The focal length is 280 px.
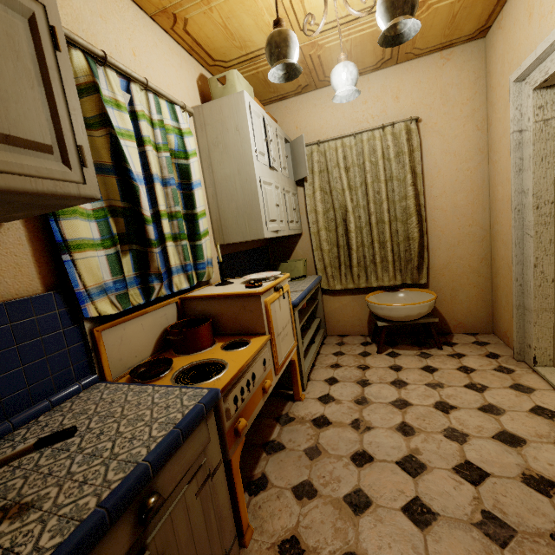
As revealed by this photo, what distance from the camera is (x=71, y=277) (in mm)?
1182

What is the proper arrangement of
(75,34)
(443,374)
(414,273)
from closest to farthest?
(75,34)
(443,374)
(414,273)

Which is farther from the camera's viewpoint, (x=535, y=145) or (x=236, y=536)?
(x=535, y=145)

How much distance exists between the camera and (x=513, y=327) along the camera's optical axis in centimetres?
242

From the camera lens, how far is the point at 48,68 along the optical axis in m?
0.76

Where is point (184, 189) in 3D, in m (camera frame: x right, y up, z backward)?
(-0.66, 0.62, -1.96)

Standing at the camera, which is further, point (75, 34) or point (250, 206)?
point (250, 206)

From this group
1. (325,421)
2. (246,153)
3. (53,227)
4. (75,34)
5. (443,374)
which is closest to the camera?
(53,227)

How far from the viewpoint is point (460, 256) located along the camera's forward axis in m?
3.00

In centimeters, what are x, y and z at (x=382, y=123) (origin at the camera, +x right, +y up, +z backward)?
(109, 160, -288)

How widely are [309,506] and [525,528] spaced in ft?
3.03

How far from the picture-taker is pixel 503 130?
243cm

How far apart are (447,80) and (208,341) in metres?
3.33

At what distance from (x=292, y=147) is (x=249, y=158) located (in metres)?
1.25

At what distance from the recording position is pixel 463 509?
1.28m

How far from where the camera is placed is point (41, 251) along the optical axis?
1147mm

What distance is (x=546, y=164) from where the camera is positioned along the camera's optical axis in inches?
78.9

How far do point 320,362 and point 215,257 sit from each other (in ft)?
5.05

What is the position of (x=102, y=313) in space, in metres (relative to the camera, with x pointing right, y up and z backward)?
(-0.82, -0.17, -1.30)

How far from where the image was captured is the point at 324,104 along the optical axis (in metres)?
3.15

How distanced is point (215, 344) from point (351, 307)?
7.34ft

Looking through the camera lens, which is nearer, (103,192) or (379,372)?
(103,192)

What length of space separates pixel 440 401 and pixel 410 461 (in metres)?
0.66
